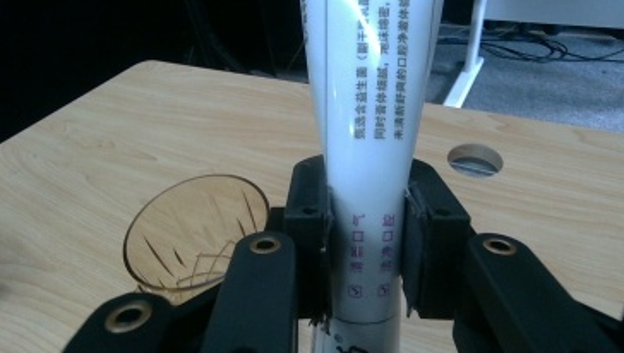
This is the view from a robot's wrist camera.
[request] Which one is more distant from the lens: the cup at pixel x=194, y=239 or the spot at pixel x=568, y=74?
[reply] The spot at pixel x=568, y=74.
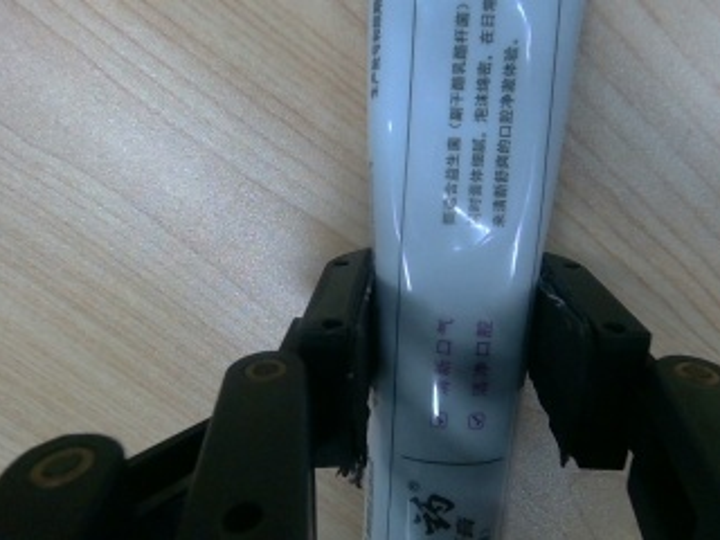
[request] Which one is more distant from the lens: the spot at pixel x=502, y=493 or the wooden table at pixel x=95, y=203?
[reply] The wooden table at pixel x=95, y=203.
